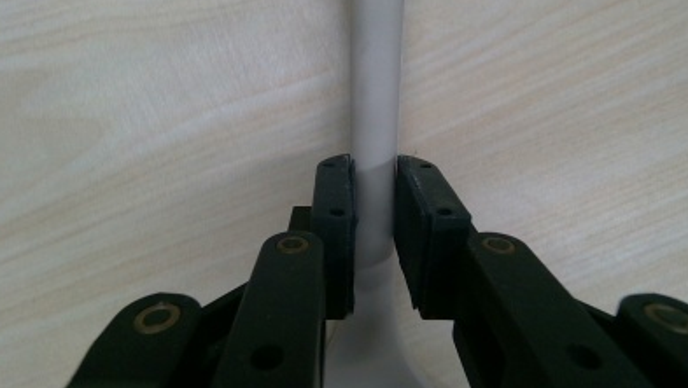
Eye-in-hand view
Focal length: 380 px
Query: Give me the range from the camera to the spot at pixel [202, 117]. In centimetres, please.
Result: 11.9 cm.
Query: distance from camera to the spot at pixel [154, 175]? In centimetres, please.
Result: 11.8 cm.
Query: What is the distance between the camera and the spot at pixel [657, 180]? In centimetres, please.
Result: 12.4 cm.
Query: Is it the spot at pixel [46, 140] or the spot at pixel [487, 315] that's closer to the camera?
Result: The spot at pixel [487, 315].
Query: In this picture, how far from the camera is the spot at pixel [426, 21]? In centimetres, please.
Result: 12.2 cm.
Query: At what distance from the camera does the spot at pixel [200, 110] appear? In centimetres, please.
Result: 11.9 cm.
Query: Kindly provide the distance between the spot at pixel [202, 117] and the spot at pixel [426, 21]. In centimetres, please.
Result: 7.8 cm.
